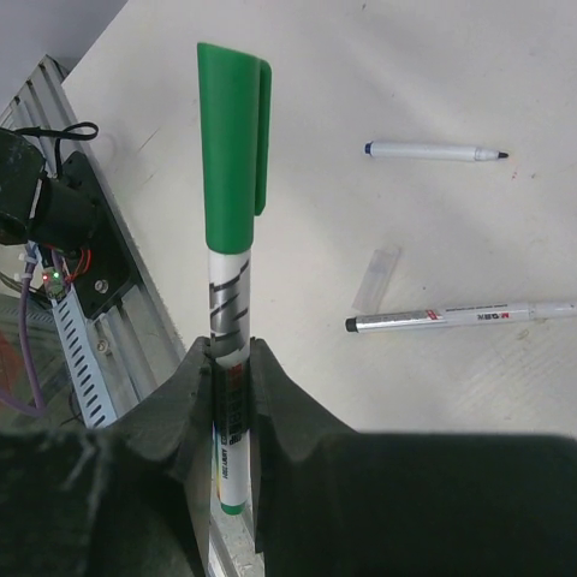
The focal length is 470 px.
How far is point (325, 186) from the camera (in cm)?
33.6
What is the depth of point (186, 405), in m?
0.089
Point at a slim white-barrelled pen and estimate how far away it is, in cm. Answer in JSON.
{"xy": [378, 149], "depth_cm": 31.3}
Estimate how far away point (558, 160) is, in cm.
25.8
